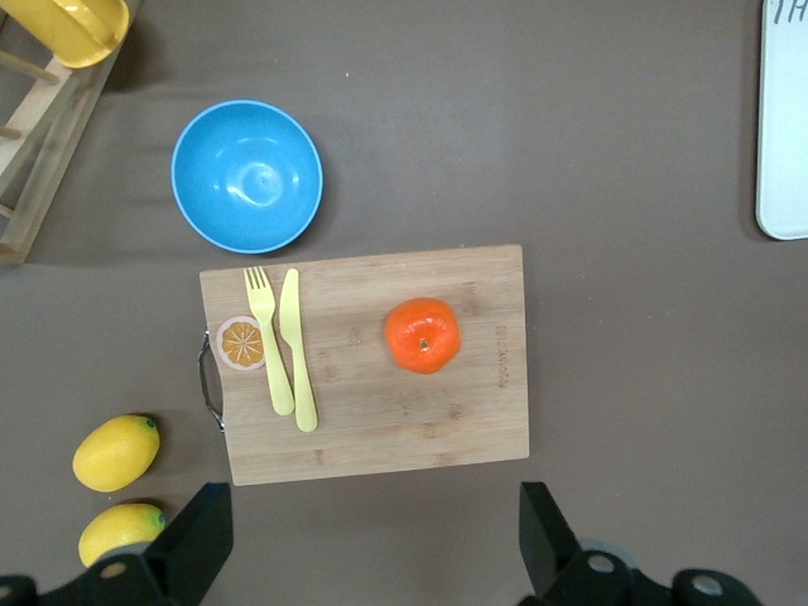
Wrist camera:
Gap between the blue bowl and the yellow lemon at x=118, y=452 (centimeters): 19.9 cm
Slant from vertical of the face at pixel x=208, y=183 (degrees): 47°
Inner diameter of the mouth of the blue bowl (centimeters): 12.4 cm
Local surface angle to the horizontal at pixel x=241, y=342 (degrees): 3°
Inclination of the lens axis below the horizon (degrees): 80°
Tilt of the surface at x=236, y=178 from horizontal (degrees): 16°
